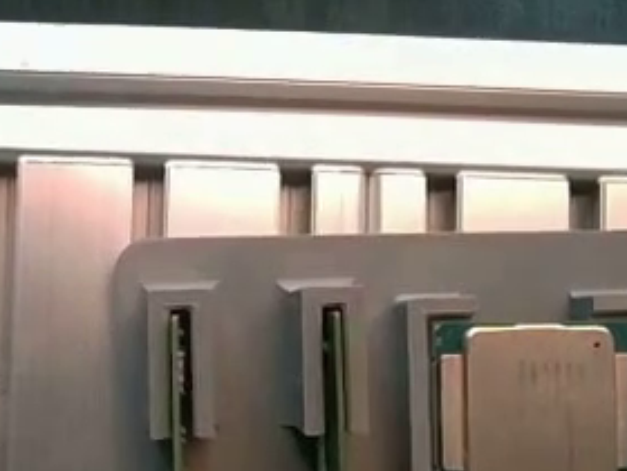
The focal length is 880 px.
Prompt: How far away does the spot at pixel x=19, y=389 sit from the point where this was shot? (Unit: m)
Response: 0.225 m.

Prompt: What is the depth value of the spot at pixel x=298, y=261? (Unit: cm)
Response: 23.6 cm.

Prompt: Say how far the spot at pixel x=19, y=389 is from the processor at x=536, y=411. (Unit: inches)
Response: 5.2 in.

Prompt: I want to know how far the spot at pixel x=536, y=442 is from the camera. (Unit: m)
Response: 0.224 m.

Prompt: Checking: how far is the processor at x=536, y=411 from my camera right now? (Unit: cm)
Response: 22.5 cm.

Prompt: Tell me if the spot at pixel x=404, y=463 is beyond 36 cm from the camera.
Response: No.

